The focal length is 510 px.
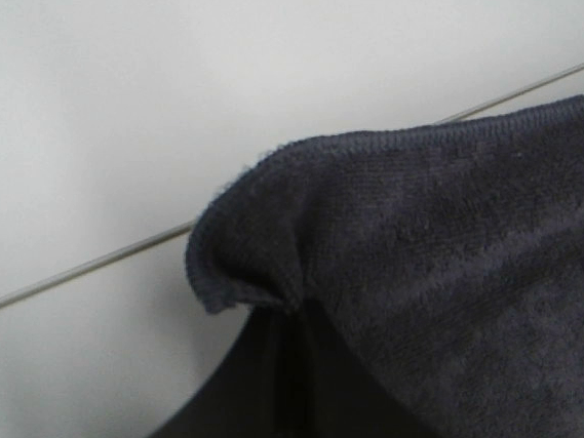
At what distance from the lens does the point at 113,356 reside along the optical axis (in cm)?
18.8

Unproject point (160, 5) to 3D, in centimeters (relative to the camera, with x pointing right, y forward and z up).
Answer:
(-6.6, 25.1, 10.7)

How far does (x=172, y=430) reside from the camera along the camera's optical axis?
0.069 m

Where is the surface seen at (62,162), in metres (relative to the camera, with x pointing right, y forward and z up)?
(-0.097, 0.214, 0.024)

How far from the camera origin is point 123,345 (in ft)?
0.624

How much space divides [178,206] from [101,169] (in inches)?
1.45

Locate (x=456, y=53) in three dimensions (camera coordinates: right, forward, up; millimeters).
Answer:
(85, 264, 86)

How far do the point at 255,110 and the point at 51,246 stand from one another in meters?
0.105

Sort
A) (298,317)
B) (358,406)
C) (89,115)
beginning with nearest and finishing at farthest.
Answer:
(358,406)
(298,317)
(89,115)

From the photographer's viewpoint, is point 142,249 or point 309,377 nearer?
point 309,377

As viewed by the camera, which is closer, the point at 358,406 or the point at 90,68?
the point at 358,406

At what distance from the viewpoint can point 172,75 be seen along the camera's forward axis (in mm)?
237

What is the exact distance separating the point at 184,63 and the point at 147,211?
7.8cm

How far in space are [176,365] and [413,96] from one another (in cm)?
16.5

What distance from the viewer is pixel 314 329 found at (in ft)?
0.330

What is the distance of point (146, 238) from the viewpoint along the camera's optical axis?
0.206m

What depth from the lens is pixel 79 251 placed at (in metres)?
0.201

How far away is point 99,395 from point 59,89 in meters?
0.134

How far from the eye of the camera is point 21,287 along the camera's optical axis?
193 mm

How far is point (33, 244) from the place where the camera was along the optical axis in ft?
0.656

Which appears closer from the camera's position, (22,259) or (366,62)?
(22,259)

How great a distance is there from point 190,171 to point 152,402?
9.4 cm

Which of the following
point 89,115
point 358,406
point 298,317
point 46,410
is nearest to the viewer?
point 358,406
